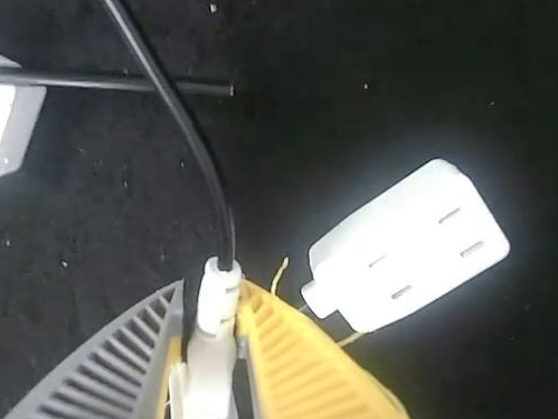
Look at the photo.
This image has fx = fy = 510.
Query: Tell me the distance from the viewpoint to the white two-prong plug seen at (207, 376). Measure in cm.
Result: 12.5 cm.
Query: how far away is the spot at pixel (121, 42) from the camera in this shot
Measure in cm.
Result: 13.7 cm.
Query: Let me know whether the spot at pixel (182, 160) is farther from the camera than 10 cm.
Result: Yes.
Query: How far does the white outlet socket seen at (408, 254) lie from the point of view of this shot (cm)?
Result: 14.0 cm.
